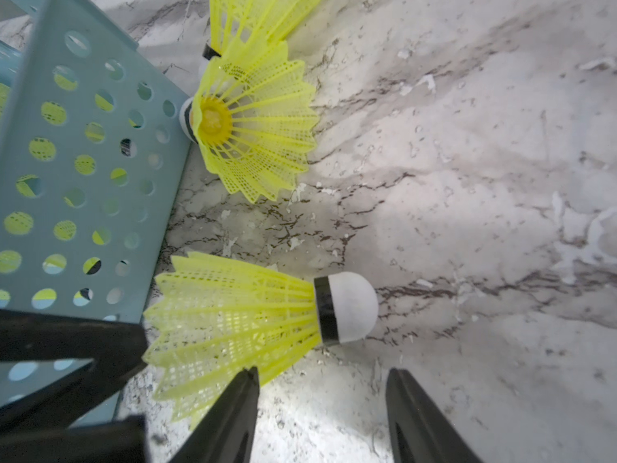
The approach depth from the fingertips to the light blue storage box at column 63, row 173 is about 5.1 centimeters.
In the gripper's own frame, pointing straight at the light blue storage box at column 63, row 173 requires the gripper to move up.
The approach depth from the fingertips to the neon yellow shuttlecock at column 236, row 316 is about 1.3 centimeters.
